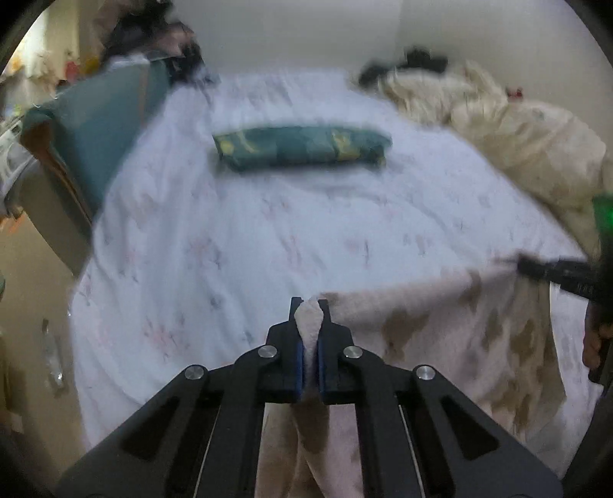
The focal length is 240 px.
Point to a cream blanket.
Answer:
[517, 141]

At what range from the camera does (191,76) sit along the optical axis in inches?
31.13

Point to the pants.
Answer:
(440, 337)

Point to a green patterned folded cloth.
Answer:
(302, 147)

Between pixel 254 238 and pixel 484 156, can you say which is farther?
pixel 484 156

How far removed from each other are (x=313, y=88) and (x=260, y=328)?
942 mm

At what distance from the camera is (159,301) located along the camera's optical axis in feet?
0.647

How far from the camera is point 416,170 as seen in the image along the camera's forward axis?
0.415 m

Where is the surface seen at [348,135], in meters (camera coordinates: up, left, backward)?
(0.200, -0.072, -0.389)

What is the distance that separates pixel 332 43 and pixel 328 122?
1094 millimetres

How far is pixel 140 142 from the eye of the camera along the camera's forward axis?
1.235 feet

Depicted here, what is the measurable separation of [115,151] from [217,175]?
0.222 metres

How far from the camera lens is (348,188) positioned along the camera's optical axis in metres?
0.348

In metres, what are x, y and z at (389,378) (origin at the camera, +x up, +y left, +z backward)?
(-0.040, -0.025, -0.061)

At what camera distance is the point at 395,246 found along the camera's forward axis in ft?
0.917

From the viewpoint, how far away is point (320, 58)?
113.5cm

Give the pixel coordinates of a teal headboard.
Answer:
(99, 126)

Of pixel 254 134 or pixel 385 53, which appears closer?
pixel 254 134

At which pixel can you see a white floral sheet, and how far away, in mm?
(306, 230), 283 mm

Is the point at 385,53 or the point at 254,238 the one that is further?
the point at 385,53

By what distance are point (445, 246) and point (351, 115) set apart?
18.96 inches

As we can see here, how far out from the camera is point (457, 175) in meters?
0.434
